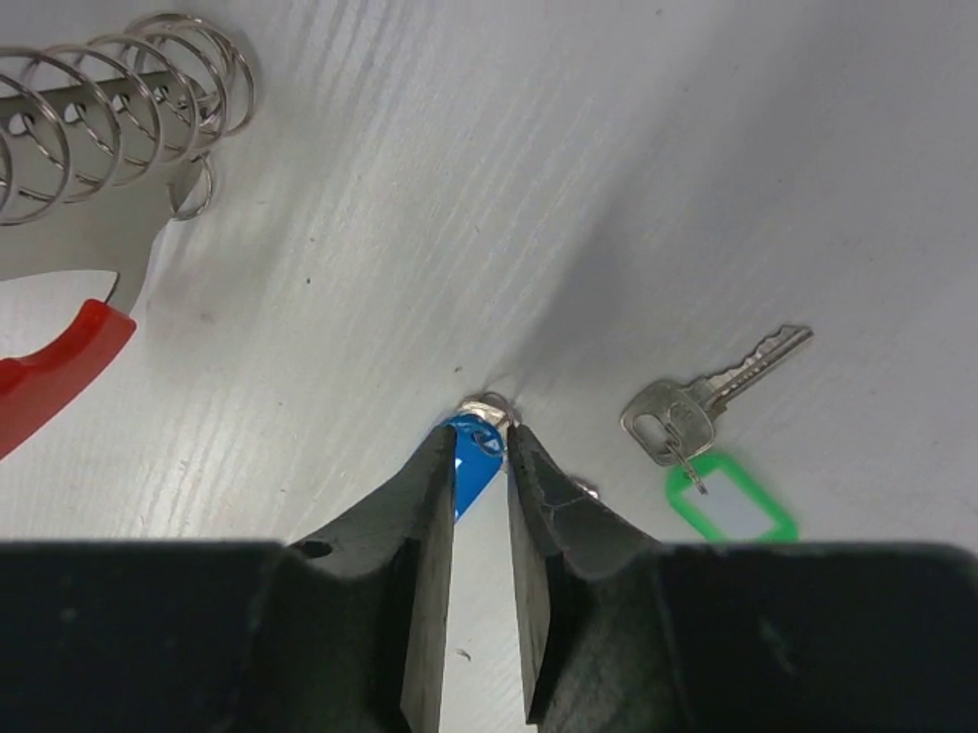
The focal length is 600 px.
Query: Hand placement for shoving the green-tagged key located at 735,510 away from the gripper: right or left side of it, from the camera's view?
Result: left
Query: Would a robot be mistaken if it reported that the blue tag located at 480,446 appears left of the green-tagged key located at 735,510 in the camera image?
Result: no
